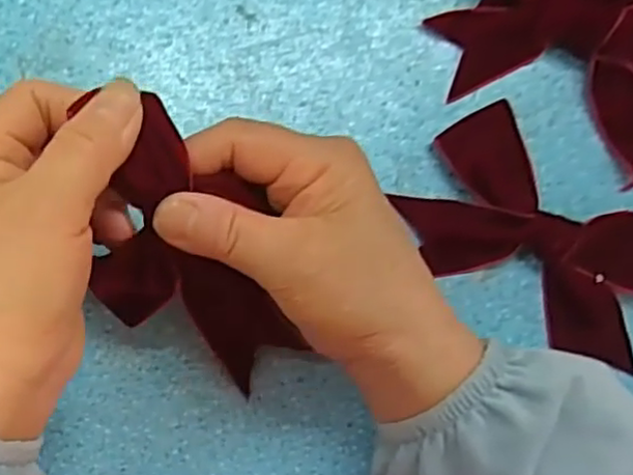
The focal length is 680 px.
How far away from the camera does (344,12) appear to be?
1.193ft

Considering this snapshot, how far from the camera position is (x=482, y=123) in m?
0.364

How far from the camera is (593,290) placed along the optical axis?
1.211ft

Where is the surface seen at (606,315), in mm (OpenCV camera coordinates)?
(136, 42, 372)

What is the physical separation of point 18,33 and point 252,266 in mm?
169

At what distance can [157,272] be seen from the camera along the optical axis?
0.268 meters

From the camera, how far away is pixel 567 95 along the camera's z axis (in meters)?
0.390

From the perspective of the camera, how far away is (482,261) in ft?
1.175

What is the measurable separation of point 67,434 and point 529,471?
0.190 meters

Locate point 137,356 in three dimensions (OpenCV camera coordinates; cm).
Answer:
(-8.3, 5.5, 30.4)

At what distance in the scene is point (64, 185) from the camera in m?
0.214

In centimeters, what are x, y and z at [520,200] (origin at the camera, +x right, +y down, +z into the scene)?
(9.2, -1.3, 36.5)

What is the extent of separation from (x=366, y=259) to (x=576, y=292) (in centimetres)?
15.6

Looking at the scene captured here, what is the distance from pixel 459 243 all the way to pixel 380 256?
107mm

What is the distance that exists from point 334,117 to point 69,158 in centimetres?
16.2

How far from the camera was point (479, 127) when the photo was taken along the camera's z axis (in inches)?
14.30

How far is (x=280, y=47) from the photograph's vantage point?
0.352 meters
